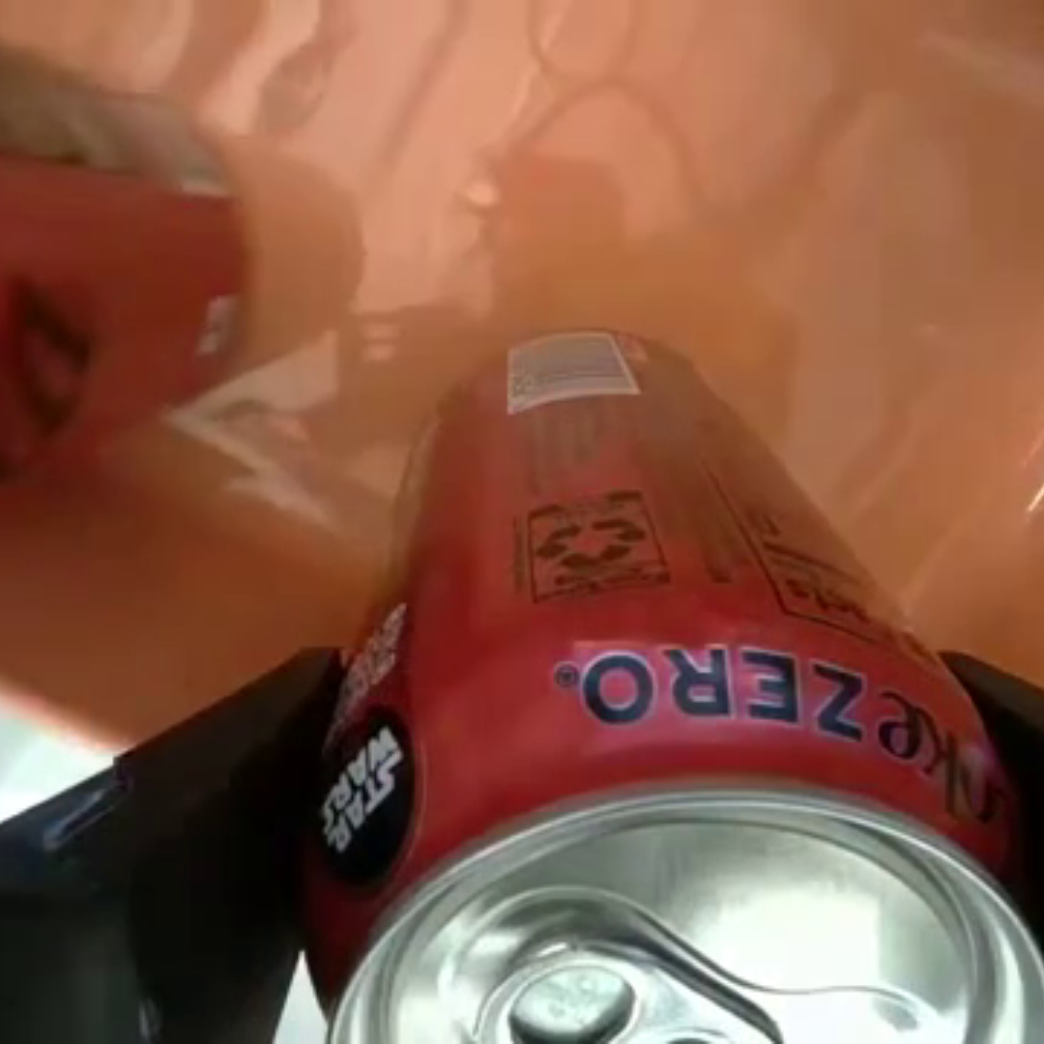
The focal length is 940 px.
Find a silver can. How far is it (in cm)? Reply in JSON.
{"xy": [677, 914], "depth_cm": 6.8}
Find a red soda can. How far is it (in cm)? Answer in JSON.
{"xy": [659, 842], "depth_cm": 6.5}
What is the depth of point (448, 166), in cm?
18.3
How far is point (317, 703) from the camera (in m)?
0.093
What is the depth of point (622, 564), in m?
0.080
